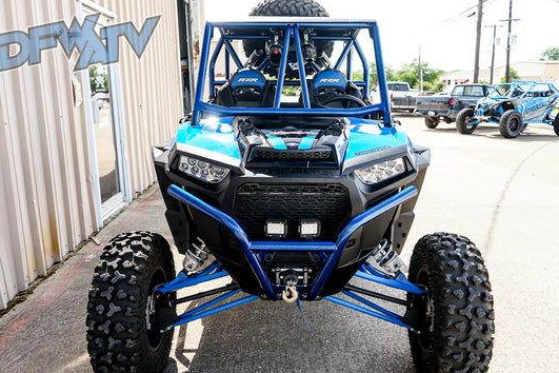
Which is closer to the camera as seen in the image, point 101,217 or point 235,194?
point 235,194

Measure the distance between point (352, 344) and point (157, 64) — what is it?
7149mm

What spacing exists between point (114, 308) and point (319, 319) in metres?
1.54

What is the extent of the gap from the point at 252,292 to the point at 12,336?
69.2 inches

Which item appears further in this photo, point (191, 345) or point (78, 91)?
point (78, 91)

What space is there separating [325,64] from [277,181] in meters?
3.80

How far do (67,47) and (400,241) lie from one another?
3.81 metres

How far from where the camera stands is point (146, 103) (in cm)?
815

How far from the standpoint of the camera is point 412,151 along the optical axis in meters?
2.75

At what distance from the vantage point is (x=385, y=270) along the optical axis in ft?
9.31

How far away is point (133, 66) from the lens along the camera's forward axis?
24.2 feet

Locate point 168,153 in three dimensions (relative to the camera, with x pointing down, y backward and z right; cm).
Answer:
(-18, -277, -61)

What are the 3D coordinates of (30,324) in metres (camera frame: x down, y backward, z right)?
(0.94, -3.44, -1.70)

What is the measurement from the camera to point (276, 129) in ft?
9.84

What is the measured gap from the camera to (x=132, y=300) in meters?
2.52

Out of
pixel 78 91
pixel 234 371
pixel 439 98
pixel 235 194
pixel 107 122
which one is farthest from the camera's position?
pixel 439 98

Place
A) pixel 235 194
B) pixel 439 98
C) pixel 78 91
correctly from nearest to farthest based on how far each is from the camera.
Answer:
pixel 235 194, pixel 78 91, pixel 439 98

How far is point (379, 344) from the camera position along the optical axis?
315 centimetres

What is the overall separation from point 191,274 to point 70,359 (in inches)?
35.4

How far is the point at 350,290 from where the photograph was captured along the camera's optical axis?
115 inches

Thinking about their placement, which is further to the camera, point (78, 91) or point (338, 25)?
point (78, 91)

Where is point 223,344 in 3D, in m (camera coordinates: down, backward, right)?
(1.00, -3.17, -0.35)

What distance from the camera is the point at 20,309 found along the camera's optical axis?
12.0ft
